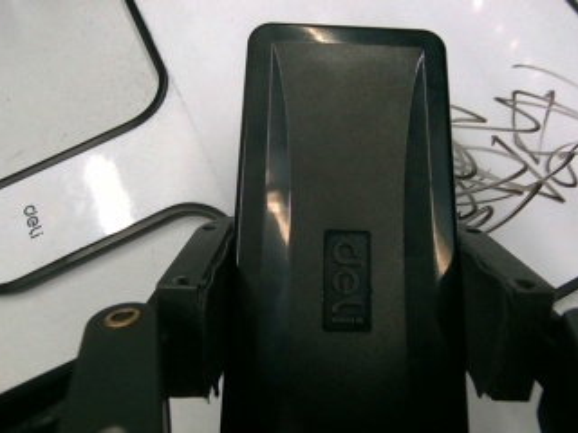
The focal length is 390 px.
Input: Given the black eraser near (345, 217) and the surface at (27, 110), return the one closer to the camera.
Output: The black eraser near (345, 217).
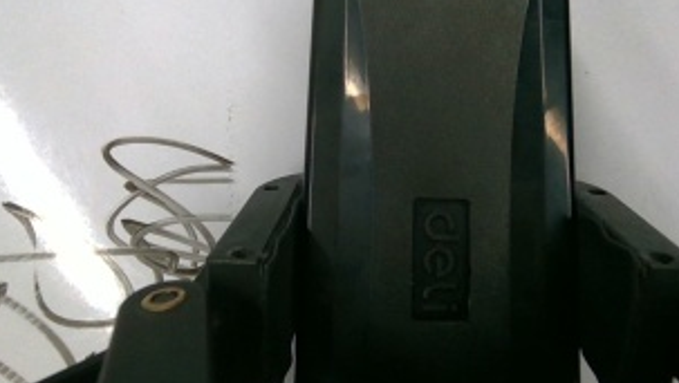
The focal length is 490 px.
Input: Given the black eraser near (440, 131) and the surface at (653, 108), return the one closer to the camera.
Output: The black eraser near (440, 131).
